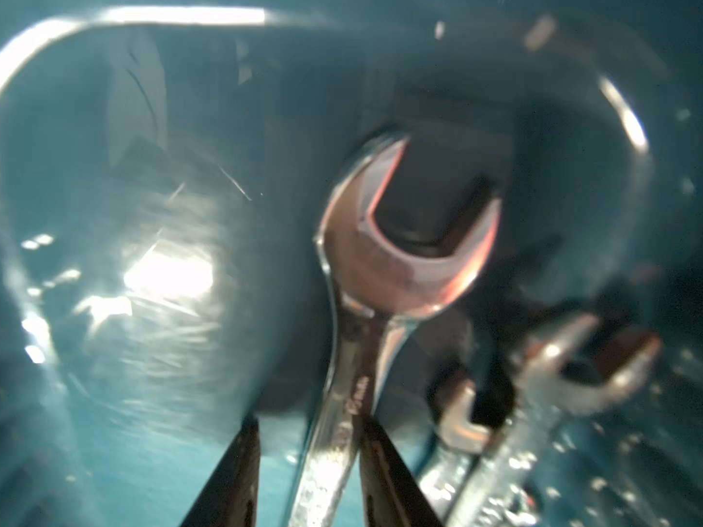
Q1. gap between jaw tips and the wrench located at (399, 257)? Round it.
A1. Distance is 6 cm.

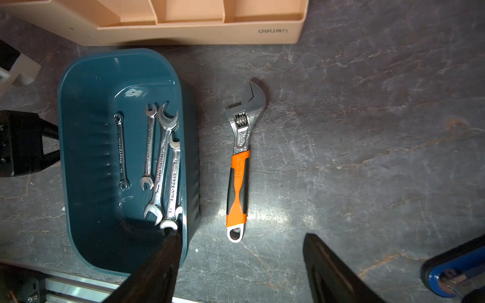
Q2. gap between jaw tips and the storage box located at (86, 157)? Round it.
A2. Distance is 26 cm.

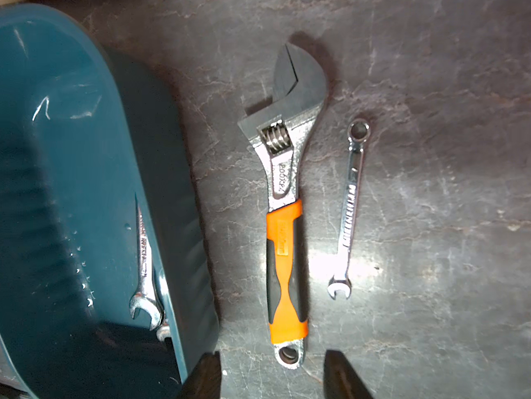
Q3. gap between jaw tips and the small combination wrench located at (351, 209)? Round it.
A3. Distance is 11 cm.

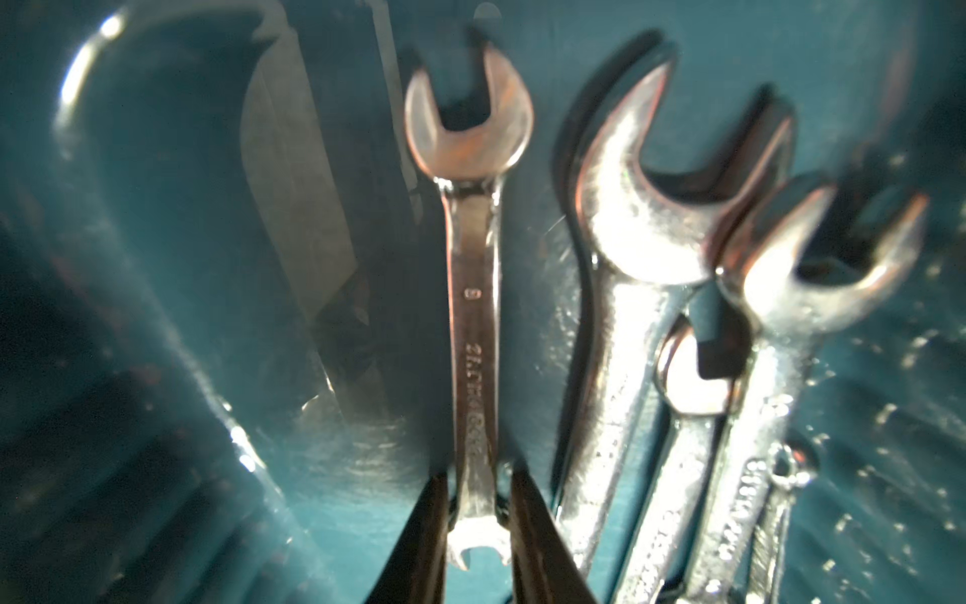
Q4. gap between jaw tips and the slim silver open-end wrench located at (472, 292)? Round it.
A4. Distance is 6 cm.

